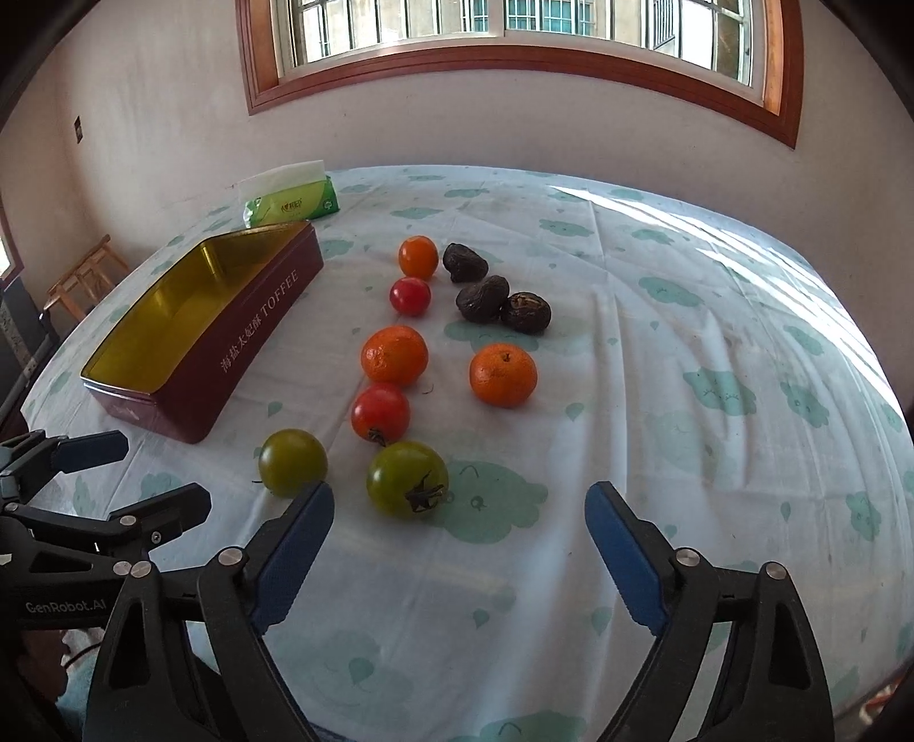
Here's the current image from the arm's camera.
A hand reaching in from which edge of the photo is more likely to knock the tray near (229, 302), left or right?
Left.
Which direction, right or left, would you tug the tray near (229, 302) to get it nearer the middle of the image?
Right.
